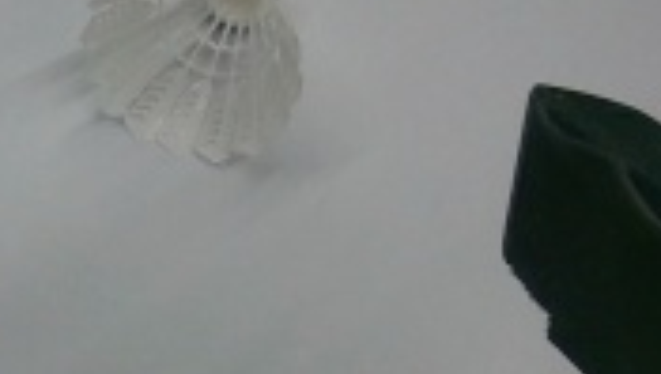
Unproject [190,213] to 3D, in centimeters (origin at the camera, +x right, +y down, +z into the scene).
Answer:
(-4.1, 0.8, 23.6)

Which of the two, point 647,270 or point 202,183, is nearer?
point 647,270

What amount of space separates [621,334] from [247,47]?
190mm

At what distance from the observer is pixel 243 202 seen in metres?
0.243

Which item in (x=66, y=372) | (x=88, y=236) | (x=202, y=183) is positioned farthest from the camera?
(x=202, y=183)

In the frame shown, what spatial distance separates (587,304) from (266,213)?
0.156 m

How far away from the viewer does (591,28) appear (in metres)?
0.333

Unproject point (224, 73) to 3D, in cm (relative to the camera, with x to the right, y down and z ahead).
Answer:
(-3.4, -3.6, 26.2)

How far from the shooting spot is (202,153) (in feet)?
0.814

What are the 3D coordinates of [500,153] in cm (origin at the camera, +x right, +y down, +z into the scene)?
(5.4, -1.1, 28.1)

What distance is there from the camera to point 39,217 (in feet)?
0.728

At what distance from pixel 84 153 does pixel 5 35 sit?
56mm

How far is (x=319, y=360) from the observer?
219 mm

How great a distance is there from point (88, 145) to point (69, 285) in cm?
4.9

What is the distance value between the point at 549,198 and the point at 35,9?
0.222 meters

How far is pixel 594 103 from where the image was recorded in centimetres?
10.3

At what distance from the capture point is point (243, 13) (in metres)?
0.262

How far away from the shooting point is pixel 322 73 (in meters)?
0.284

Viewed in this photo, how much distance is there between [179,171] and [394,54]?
96mm

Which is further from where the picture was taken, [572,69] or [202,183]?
[572,69]

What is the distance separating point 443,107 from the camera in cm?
28.8

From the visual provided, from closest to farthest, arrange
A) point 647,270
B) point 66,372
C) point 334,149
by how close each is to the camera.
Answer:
point 647,270 < point 66,372 < point 334,149

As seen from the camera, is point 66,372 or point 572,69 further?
point 572,69
